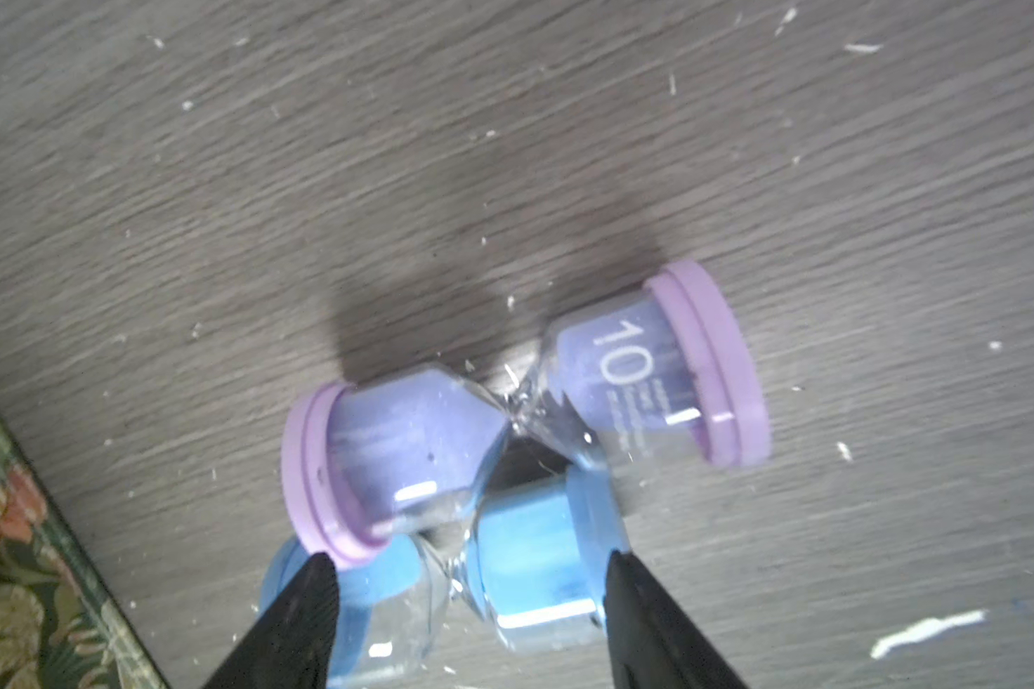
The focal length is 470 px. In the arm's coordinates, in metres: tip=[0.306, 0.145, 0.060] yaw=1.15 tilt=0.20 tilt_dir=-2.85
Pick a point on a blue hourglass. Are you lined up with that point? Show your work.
Blue hourglass: pixel (530, 574)
Spot straight below the gripper: (514, 431)
Error right in the image ≈ 0.007 m
Error up in the image ≈ -0.020 m
Image right, in the arm's axes = (cos(yaw), sin(yaw)) = (cos(1.15), sin(1.15)) = (0.408, 0.913)
Image up, in the arm's axes = (-sin(yaw), cos(yaw)) = (-0.913, 0.408)
Move = error right × image right + error up × image up = 0.007 × (0.408, 0.913) + (-0.020) × (-0.913, 0.408) = (0.021, -0.002) m
Goal = tip + move = (0.306, 0.145) + (0.021, -0.002) = (0.327, 0.143) m
Length of the move = √(0.021² + (-0.002)²) = 0.021 m
Lined up (within 0.02 m)? 0.021 ≥ 0.02, so no
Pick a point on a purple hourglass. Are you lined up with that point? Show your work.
Purple hourglass: pixel (407, 444)
Spot straight below the gripper: (514, 431)
Error right in the image ≈ -0.024 m
Error up in the image ≈ 0.012 m, ignoring height (the point only appears below the landing spot because of the viewpoint)
Image right, in the arm's axes = (cos(yaw), sin(yaw)) = (cos(1.15), sin(1.15)) = (0.408, 0.913)
Image up, in the arm's axes = (-sin(yaw), cos(yaw)) = (-0.913, 0.408)
Move = error right × image right + error up × image up = -0.024 × (0.408, 0.913) + 0.012 × (-0.913, 0.408) = (-0.021, -0.017) m
Goal = tip + move = (0.306, 0.145) + (-0.021, -0.017) = (0.285, 0.128) m
Length of the move = √((-0.021)² + (-0.017)²) = 0.027 m
Lined up (within 0.02 m)? 0.027 ≥ 0.02, so no
